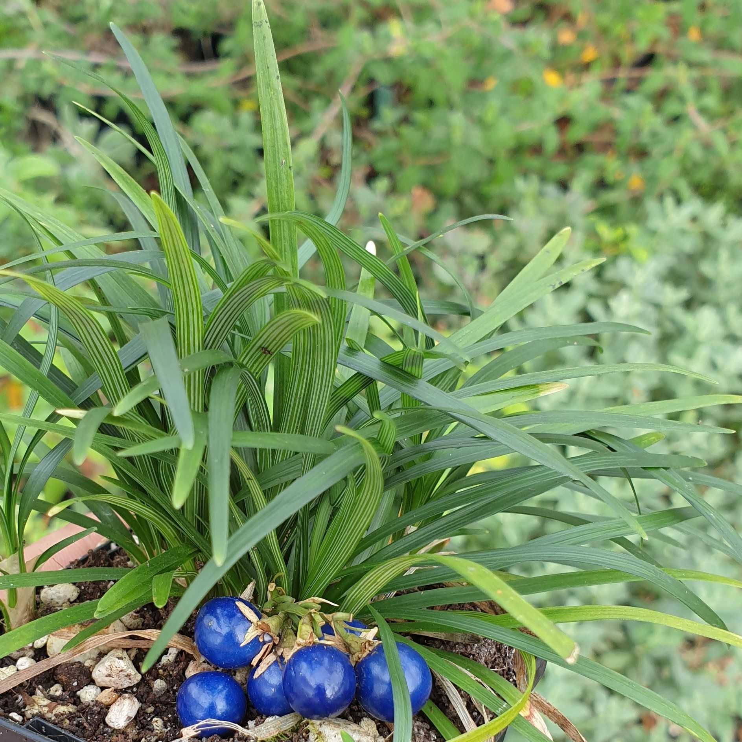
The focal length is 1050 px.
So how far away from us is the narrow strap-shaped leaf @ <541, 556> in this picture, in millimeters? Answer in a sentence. Along the camera's viewing axis, the narrow strap-shaped leaf @ <541, 556> is 141 millimeters out.
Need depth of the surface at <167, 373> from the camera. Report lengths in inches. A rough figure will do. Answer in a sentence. Along the camera's viewing axis, the surface at <167, 373> is 4 inches out.
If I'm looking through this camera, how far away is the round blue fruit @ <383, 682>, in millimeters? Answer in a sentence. The round blue fruit @ <383, 682> has a depth from the camera of 137 millimeters.
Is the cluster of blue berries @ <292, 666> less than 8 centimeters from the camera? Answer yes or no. no
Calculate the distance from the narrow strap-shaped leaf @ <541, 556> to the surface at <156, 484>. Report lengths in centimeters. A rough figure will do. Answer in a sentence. From the narrow strap-shaped leaf @ <541, 556> to the surface at <156, 484> it is 5 centimeters.
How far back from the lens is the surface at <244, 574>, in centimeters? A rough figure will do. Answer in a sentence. The distance between the lens and the surface at <244, 574> is 15 centimeters.
